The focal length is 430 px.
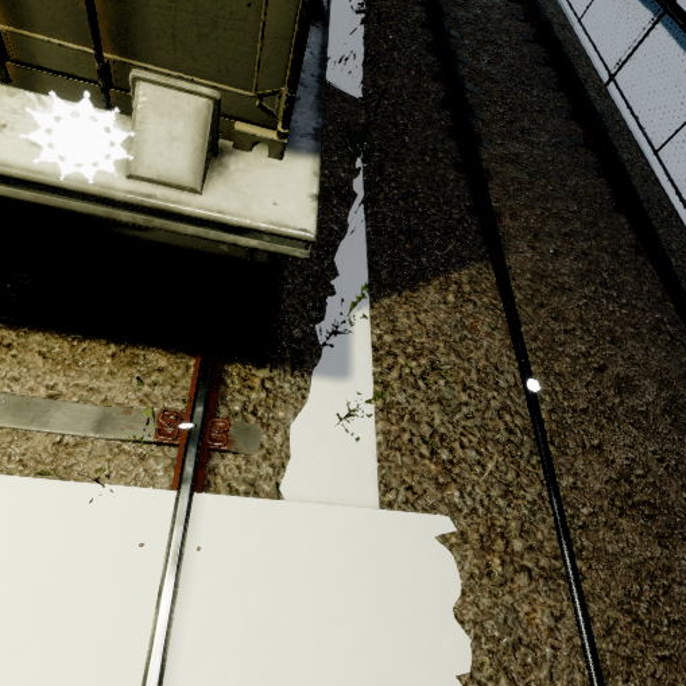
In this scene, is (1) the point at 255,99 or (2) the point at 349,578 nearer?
(1) the point at 255,99

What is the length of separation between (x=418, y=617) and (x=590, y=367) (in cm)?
261

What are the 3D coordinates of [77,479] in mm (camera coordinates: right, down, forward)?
(-1550, 795, 2381)

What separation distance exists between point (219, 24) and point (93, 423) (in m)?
2.20

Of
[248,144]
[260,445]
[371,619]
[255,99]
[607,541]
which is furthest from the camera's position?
[607,541]

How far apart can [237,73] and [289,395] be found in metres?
1.99

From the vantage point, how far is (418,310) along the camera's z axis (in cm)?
371

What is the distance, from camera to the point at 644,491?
11.0 feet

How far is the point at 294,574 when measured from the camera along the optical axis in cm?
236

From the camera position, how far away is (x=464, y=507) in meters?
2.86

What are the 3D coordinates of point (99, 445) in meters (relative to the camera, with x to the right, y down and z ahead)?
(-1.49, 0.62, 2.50)

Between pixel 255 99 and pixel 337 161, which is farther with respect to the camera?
pixel 337 161

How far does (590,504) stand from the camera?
123 inches

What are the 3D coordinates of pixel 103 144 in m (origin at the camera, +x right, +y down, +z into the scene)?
(-0.41, -0.34, 0.72)

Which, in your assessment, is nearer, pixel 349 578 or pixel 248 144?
pixel 248 144

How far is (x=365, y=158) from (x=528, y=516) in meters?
3.68

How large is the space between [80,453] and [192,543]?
0.88 metres

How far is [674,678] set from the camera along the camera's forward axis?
2.68 meters

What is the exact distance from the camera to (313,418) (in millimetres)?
3036

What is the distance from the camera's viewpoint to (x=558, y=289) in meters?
4.34

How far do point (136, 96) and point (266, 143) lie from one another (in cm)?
51

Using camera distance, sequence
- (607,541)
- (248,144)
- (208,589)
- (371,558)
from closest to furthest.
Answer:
(248,144) → (208,589) → (371,558) → (607,541)

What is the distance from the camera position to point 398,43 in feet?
20.5
